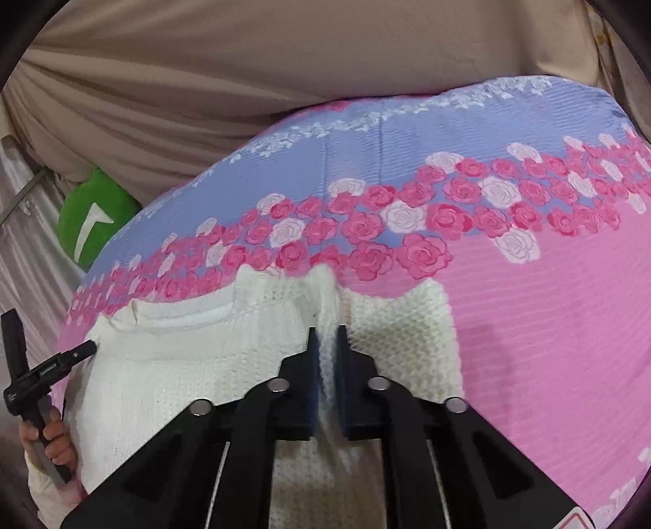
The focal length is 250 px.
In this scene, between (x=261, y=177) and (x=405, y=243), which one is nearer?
(x=405, y=243)

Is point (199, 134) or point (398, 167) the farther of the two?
point (199, 134)

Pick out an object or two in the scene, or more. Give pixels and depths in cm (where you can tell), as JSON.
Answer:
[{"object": "garment", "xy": [183, 366], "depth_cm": 16.4}, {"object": "bed cover", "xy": [549, 326]}]

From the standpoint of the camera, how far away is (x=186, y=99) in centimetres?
37.1

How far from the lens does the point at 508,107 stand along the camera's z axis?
21.7 cm

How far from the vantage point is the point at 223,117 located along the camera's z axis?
1.449 ft

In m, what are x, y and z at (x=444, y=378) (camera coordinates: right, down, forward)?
(0.058, 0.052, 0.101)

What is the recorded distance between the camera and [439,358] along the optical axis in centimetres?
10.9

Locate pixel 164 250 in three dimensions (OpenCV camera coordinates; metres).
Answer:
(-0.265, -0.032, 0.356)

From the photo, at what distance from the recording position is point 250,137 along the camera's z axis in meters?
0.504

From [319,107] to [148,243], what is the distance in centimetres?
41.6

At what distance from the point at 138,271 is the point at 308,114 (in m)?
0.422

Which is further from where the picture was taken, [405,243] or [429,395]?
[405,243]

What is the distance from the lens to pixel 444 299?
129mm

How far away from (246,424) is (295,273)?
0.158 m

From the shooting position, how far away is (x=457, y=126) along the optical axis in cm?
23.8

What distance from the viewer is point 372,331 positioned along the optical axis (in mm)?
138

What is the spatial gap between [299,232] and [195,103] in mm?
421
